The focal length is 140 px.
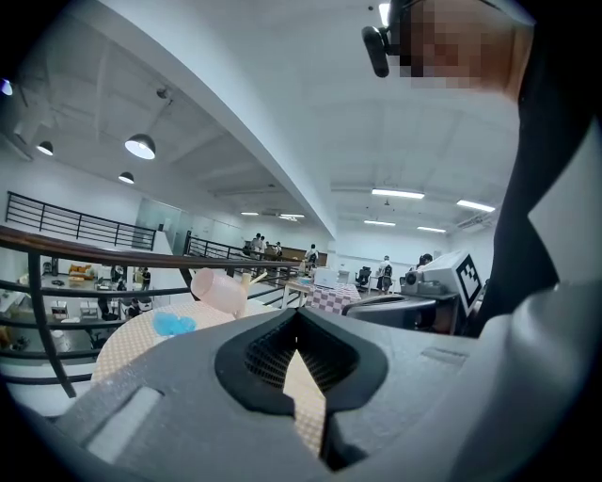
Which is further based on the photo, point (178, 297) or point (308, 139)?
point (178, 297)

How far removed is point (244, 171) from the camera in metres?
4.534

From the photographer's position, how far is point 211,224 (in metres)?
6.187

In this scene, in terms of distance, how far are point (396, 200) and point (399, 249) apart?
2415 mm

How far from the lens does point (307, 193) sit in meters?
2.590

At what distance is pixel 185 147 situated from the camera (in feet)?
10.502

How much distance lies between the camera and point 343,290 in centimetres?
193.4

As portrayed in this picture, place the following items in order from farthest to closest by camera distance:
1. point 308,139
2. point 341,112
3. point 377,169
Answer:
point 377,169, point 308,139, point 341,112

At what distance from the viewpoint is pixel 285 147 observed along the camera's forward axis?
1698 mm

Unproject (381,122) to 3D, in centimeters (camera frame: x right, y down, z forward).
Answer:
(155.7, -216.9, 197.8)

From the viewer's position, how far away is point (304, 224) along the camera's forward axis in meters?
6.546

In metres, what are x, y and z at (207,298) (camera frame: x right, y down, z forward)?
(-0.165, 0.109, 0.225)

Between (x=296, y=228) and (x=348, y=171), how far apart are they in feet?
11.626

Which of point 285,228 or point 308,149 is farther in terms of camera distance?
point 285,228

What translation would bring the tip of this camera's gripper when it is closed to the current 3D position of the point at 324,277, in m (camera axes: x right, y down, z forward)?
(0.369, 0.486, 1.865)

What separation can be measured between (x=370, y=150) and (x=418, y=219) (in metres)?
4.773

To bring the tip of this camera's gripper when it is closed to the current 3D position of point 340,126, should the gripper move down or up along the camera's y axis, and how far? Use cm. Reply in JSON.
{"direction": "up", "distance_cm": 225.5}

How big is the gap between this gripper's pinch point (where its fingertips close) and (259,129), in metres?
1.609

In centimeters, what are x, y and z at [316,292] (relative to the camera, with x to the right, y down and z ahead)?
(24.0, 67.1, 173.4)

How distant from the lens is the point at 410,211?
16.052 feet

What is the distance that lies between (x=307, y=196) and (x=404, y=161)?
105.18 inches

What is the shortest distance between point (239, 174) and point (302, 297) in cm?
464.4

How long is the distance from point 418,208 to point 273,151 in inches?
230.53

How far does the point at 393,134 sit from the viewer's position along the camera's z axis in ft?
6.956

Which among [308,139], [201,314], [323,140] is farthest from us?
[323,140]

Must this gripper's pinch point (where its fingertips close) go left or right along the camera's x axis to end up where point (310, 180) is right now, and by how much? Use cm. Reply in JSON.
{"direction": "right", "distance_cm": 26.2}
